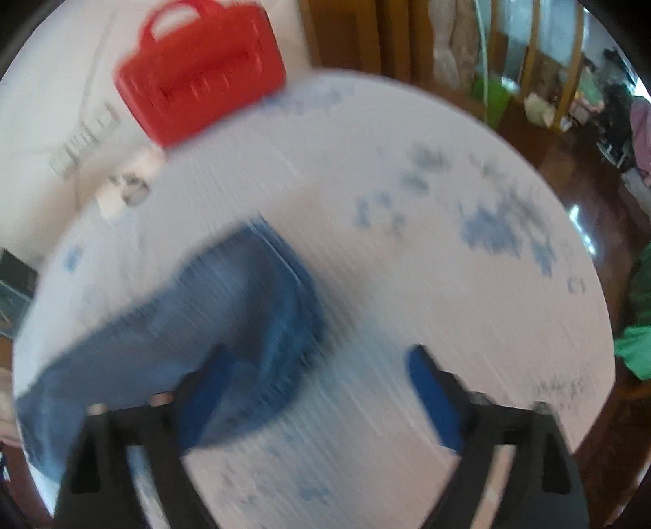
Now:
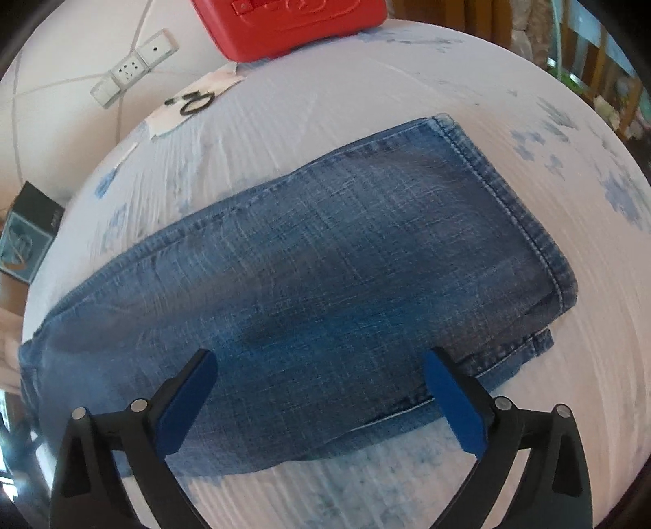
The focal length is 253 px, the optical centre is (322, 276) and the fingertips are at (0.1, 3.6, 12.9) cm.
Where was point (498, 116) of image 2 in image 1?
[351, 184]
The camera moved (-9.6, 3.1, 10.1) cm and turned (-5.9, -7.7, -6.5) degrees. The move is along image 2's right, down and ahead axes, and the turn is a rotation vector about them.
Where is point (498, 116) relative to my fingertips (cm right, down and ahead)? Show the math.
In image 1: (351, 184)
Lens distortion: too large to triangulate
Depth by eye ≈ 17.0 cm
Right of the camera ≈ 17.8 cm
Down from the camera ≈ -16.2 cm
From the fingertips = (right, down, depth) - fingertips = (17.8, -16.2, 17.0) - (0.1, 3.6, 12.9) = (17.7, -19.8, 4.1) cm
Would closing now pinch that exact spot? no
